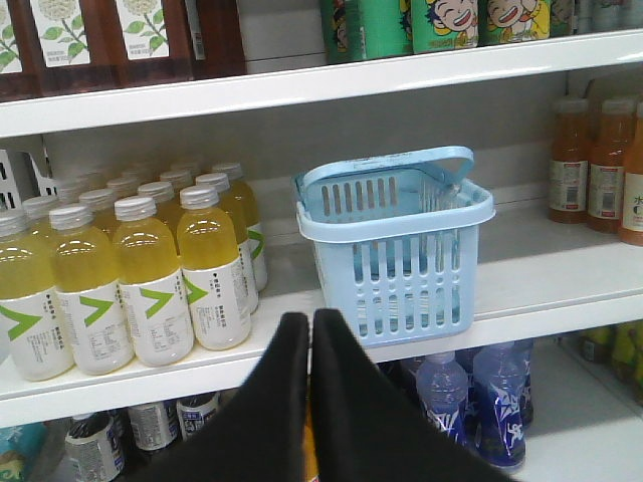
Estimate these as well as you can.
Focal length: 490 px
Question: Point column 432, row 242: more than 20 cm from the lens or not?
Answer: yes

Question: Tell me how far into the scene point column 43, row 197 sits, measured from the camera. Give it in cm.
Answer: 59.0 cm

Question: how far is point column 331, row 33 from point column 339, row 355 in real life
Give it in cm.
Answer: 67.2 cm

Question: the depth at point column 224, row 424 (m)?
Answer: 0.071 m

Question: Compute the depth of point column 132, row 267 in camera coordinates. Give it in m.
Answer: 0.513 m

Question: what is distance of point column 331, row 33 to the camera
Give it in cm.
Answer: 69.9 cm

